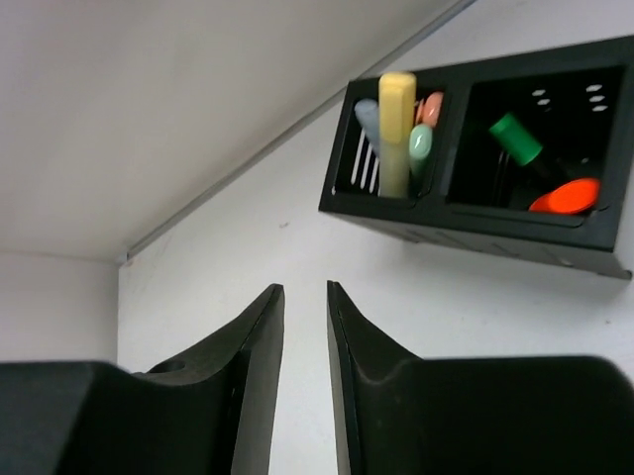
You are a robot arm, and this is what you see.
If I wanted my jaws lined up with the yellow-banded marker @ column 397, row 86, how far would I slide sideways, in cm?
Right by 6 centimeters

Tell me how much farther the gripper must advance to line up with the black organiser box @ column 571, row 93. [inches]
Approximately 5 inches

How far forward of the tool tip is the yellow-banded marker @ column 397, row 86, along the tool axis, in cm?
Approximately 15 centimeters

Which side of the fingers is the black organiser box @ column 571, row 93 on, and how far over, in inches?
Right by 6 inches

